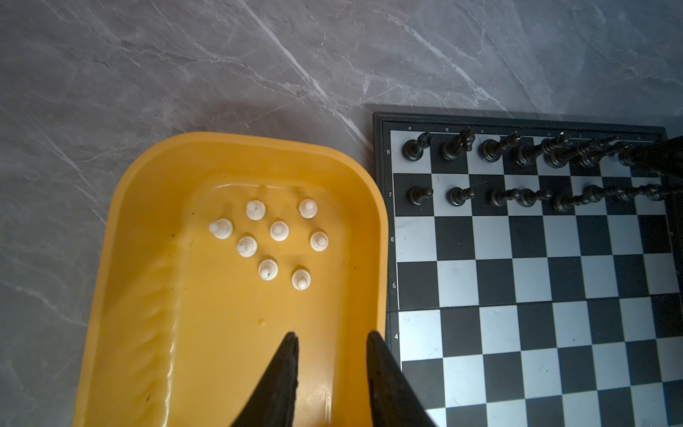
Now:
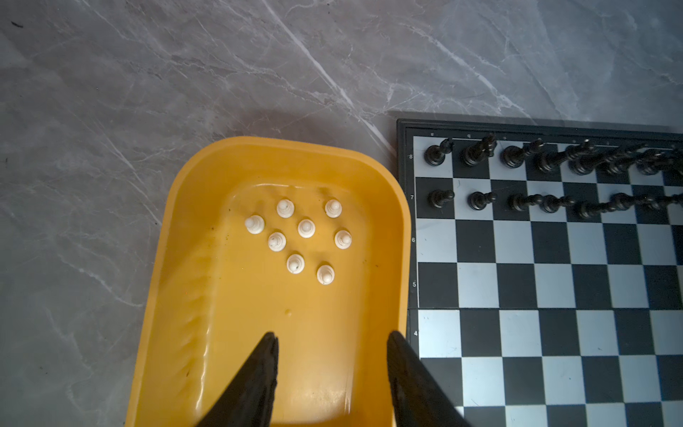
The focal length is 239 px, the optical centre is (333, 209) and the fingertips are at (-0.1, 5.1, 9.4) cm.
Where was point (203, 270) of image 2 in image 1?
[163, 282]
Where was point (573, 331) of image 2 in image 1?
[550, 324]
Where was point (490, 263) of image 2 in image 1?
[470, 260]
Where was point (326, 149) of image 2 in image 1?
[296, 146]
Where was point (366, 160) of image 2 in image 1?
[339, 157]
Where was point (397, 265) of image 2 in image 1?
[375, 267]
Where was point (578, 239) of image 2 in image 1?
[554, 232]
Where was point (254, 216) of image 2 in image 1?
[221, 220]
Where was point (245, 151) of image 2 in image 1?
[205, 148]
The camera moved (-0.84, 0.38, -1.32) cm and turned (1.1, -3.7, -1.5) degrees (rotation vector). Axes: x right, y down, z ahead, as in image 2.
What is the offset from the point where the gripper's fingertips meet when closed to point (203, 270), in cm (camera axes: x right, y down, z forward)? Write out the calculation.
Match in image 1: (163, 282)
Lens distortion: small
With the camera's turn undone = (163, 282) rotated by (-1.1, 3.7, 1.5) degrees = (183, 280)
Disparity in x = 183 − 203 = -20 px
Pixels from centre = 183 − 333 = -150 px
Depth = (focal length × move right − pixels from centre × move ahead) ÷ disparity = (239 × (-0.84) − (-150) × (-1.32)) ÷ (-20) = (-200.76 − 198) ÷ (-20) = -398.76 ÷ (-20) = 19.9 cm
Right of the camera ≈ -10.8 cm
Down from the camera ≈ 4.7 cm
From the fingertips = (right, down, depth) − fingertips = (-10.8, 4.7, 19.9) − (-0.1, 5.1, 9.4) = (-10.7, -0.4, 10.5) cm
Between the fingers? no
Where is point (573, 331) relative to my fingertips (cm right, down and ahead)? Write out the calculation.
Match in image 1: (550, 324)
Lens distortion: small
With the camera's turn undone = (550, 324) rotated by (-1.1, 3.7, 1.5) degrees = (579, 344)
Disparity in y = 344 − 331 = 13 px
Pixels from centre = 344 − 209 = 135 px
Depth = (focal length × move down − pixels from centre × move ahead) ÷ disparity = (239 × 0.38 − 135 × (-1.32)) ÷ 13 = (90.82 − (-178.2)) ÷ 13 = 269.02 ÷ 13 = 20.7 cm
Right of the camera ≈ 20.9 cm
Down from the camera ≈ 9.9 cm
From the fingertips = (right, down, depth) − fingertips = (20.9, 9.9, 20.7) − (-0.1, 5.1, 9.4) = (21.0, 4.8, 11.3) cm
Between the fingers? no
